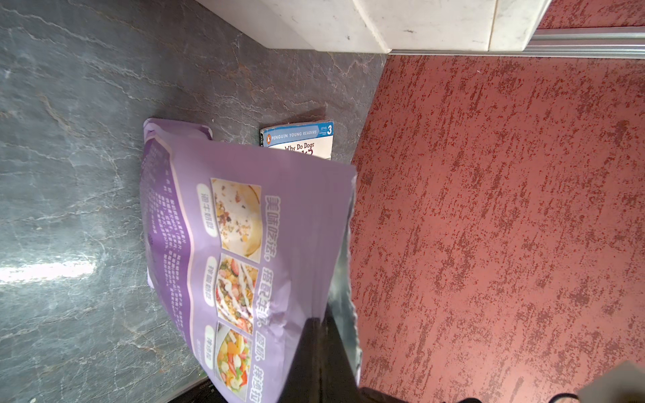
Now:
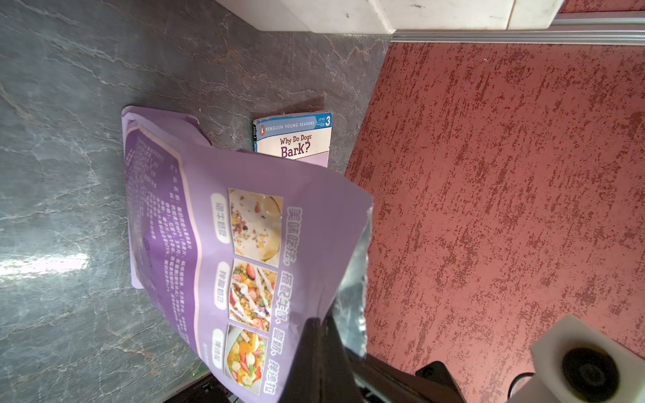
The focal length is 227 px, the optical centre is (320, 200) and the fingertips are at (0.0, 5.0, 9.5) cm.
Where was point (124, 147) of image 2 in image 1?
[143, 153]
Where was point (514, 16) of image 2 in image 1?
[493, 41]
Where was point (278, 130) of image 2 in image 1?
[283, 138]
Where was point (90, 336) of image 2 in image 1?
[109, 330]
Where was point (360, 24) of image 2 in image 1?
[359, 44]
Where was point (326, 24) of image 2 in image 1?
[328, 44]
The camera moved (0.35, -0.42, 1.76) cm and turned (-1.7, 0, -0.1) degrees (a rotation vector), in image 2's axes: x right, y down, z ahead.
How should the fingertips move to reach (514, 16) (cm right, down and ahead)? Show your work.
In image 1: (493, 41)
Lens distortion: small
Without the rotation = (493, 41) rotated by (1.7, 0, 0.1) degrees = (497, 31)
Parallax in x = 497 − 514 = -17 px
Pixels from centre = 497 − 320 = 177 px
Depth = (focal length × move right − pixels from centre × move ahead) / parallax = (227 × 0.35 − 177 × 1.76) / (-17) = (79.45 − 311.52) / (-17) = -232.07 / (-17) = 13.7 cm
Right of the camera ≈ 11.8 cm
Down from the camera ≈ -10.4 cm
Offset = (right, down, depth) − fingertips = (11.8, -10.4, 13.7) − (0.0, 5.0, 9.5) = (11.8, -15.4, 4.2) cm
Between the fingers? no
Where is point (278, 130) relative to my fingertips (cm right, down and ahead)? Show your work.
In image 1: (283, 138)
Lens distortion: small
Without the rotation = (283, 138) rotated by (1.7, 0, 0.1) degrees = (283, 131)
Parallax in x = 283 − 278 = 5 px, too small to triangulate
Estimated depth ≈ 31.6 cm
Right of the camera ≈ -5.7 cm
Down from the camera ≈ -9.2 cm
Offset = (right, down, depth) − fingertips = (-5.7, -9.2, 31.6) − (0.0, 5.0, 9.5) = (-5.7, -14.2, 22.1) cm
Between the fingers? no
